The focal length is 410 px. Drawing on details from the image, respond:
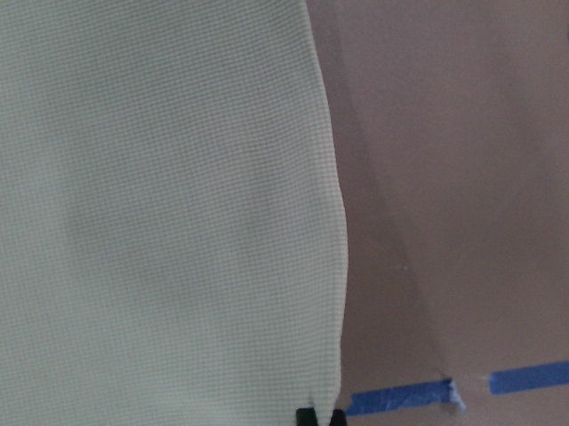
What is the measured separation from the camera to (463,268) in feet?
0.581

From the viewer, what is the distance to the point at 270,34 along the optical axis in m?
0.176

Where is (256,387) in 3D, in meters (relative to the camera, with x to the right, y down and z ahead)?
(-0.012, 0.074, 0.173)

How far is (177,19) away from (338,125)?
0.276ft

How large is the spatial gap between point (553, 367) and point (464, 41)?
145 mm

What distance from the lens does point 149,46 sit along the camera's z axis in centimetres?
18.0

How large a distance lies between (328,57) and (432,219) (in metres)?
0.083

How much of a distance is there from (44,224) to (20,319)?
0.045m

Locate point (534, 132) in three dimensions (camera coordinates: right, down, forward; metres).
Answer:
(0.106, -0.034, 0.174)

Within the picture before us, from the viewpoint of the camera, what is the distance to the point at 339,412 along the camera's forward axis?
0.148 m

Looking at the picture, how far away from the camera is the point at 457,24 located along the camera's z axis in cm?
17.5

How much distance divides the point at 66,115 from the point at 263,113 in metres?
0.088

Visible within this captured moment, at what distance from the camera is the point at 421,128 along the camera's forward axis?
177 mm

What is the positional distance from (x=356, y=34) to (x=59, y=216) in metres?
0.153

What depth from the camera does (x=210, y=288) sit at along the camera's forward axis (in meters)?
0.180

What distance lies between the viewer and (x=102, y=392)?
0.598ft

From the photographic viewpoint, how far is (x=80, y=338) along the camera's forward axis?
0.184 metres

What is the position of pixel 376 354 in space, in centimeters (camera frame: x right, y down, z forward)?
(4.0, 6.3, 18.0)
